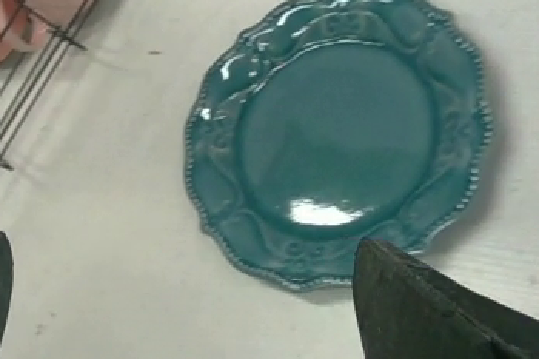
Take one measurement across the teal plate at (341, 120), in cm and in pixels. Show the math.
True size ≈ 19.8 cm
Edge pixels: (191, 199), (482, 68)
Apparent size = √((482 − 191)² + (199 − 68)²) = 319 px
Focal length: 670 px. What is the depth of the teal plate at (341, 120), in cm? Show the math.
Depth = focal length × true size ÷ apparent size = 670 × 19.8 ÷ 319 = 41.6 cm
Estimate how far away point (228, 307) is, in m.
0.443
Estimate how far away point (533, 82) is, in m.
0.387
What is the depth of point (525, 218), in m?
0.366
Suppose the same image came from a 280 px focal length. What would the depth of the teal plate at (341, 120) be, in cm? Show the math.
Depth = focal length × true size ÷ apparent size = 280 × 19.8 ÷ 319 = 17.4 cm
